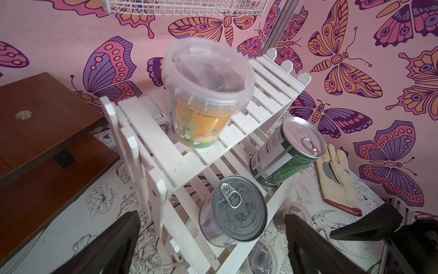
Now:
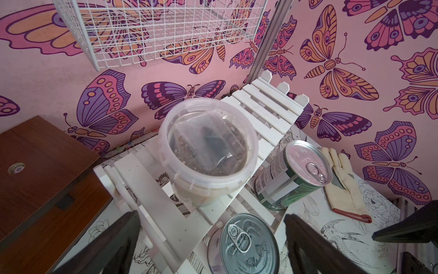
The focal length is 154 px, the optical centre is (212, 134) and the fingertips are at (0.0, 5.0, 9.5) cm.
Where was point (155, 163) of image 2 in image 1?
[157, 110]
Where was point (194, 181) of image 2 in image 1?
[193, 94]
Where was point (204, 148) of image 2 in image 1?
[205, 77]
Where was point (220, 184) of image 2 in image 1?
[218, 101]
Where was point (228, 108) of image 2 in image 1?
[230, 53]
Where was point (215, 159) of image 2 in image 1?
[215, 87]
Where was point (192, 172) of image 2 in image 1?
[193, 84]
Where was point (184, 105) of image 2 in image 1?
[189, 41]
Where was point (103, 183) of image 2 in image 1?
[108, 112]
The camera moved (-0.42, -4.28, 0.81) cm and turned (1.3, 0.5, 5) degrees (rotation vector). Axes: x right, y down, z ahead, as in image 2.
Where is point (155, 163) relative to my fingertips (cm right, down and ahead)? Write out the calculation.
Match in image 1: (157, 110)
Lens distortion: small, but non-square pixels can throw off triangulation
Depth by eye ≈ 15.3 cm
Right of the camera ≈ -5.6 cm
Down from the camera ≈ 2.7 cm
Offset = (right, down, depth) - fingertips = (-5.6, 2.7, 15.3) - (0.0, 5.0, 9.5) = (-5.6, -2.3, 5.8) cm
Would the fingertips close on that exact spot? no
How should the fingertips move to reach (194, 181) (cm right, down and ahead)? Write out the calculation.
Match in image 1: (193, 94)
Lens distortion: small
Without the rotation = (193, 94) rotated by (-1.3, -0.5, -5) degrees = (188, 100)
Parallax in y = 100 - 181 = -81 px
Pixels from centre = 100 - 134 = -34 px
Depth = (focal length * move down - pixels from centre * move ahead) / parallax = (154 * (-4.28) - (-34) * 0.81) / (-81) = (-659.12 - (-27.54)) / (-81) = -631.58 / (-81) = 7.8 cm
Right of the camera = (x - centre x) * depth / focal length = (194 - 212) * 7.8 / 154 = -0.9 cm
Down from the camera = (y - centre y) * depth / focal length = (181 - 134) * 7.8 / 154 = 2.4 cm
Offset = (right, down, depth) - fingertips = (-0.9, 2.4, 7.8) - (0.0, 5.0, 9.5) = (-0.9, -2.6, -1.7) cm
Would the fingertips close on that exact spot? no
